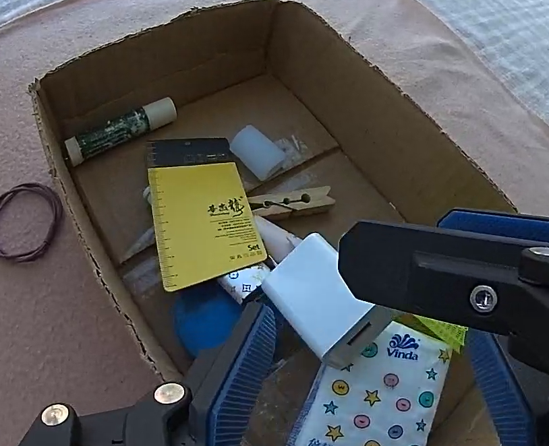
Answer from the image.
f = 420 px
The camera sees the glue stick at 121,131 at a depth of 0.224 m.
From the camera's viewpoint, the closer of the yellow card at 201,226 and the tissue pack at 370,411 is the tissue pack.
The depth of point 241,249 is 0.193 m.
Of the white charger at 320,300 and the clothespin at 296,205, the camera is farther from the clothespin.
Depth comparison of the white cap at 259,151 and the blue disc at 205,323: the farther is the white cap.
